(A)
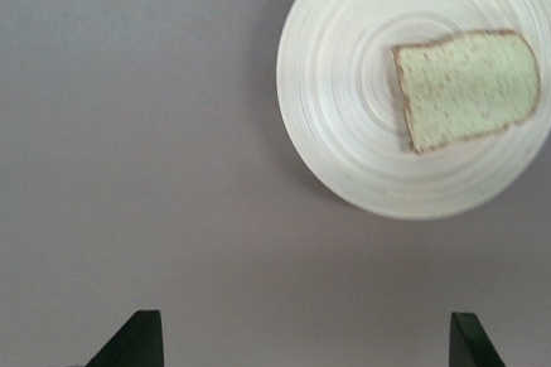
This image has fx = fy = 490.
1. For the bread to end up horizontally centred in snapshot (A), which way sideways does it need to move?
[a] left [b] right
a
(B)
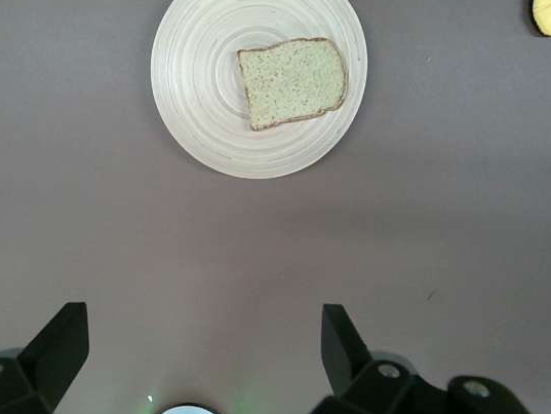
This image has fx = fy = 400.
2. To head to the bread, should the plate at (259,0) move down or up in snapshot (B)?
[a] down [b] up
a
